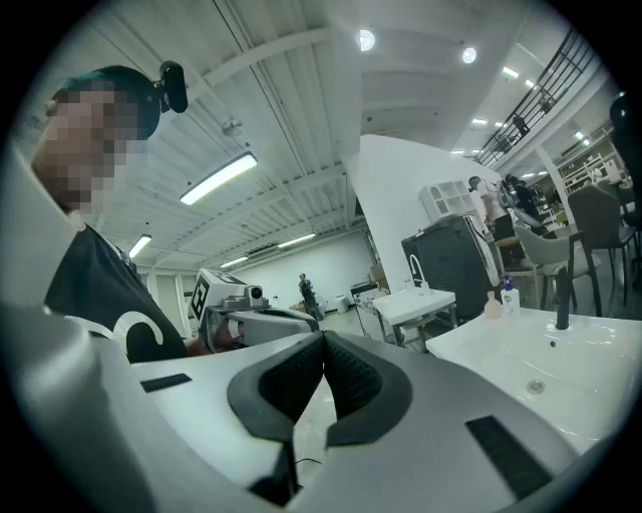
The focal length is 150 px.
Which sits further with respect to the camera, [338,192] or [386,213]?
[338,192]

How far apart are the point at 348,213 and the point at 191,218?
12.399 ft

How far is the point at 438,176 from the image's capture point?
247.9 cm

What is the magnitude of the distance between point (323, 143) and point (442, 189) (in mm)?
2278

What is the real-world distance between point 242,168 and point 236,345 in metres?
1.985

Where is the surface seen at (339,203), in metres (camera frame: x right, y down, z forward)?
(0.398, -1.349, 3.758)

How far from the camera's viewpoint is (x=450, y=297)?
2.641ft

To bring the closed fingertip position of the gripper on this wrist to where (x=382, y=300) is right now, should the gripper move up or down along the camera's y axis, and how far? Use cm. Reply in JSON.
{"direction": "down", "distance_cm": 40.6}

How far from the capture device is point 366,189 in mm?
1914

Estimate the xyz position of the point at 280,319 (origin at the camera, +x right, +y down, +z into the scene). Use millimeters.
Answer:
(-45, 64, 145)

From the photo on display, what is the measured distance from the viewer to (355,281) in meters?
4.407

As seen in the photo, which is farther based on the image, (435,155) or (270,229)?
(270,229)

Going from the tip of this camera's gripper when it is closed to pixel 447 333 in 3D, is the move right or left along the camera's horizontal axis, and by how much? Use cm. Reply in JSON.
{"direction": "right", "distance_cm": 51.3}

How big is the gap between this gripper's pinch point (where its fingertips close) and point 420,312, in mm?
1023

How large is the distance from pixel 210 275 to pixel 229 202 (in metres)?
3.011

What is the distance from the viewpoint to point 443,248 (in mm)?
1191

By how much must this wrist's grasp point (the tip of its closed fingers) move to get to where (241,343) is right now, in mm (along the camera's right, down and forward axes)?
(-93, 52, 48)

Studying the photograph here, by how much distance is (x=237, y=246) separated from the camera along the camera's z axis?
167.69 inches

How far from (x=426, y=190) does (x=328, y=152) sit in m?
1.858

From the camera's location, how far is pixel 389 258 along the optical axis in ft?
5.724

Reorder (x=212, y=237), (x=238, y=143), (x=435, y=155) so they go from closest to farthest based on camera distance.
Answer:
(x=238, y=143) → (x=435, y=155) → (x=212, y=237)

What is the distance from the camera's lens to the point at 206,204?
2265 mm

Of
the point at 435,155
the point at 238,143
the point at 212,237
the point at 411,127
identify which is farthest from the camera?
the point at 411,127

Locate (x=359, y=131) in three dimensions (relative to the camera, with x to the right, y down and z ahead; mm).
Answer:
(434, -1525, 1516)

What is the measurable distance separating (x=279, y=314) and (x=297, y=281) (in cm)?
441.9

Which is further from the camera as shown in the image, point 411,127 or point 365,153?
point 411,127

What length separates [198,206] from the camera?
87.39 inches
